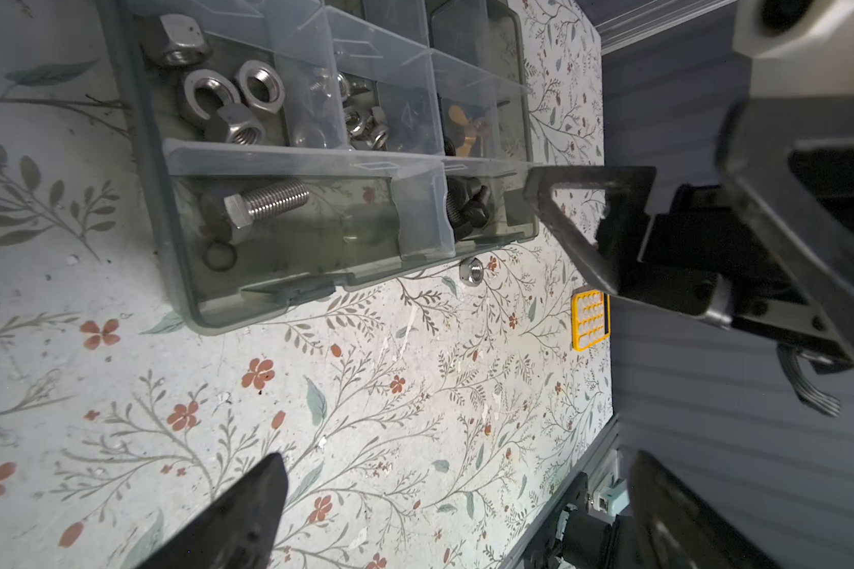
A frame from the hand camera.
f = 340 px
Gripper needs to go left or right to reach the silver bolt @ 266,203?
My answer: left.
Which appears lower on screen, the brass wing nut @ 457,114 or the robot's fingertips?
The robot's fingertips are lower in the shot.
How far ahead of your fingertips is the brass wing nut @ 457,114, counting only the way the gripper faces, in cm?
27.7 cm ahead.
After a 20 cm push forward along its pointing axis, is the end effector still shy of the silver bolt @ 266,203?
No.
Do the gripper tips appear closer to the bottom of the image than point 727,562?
No.
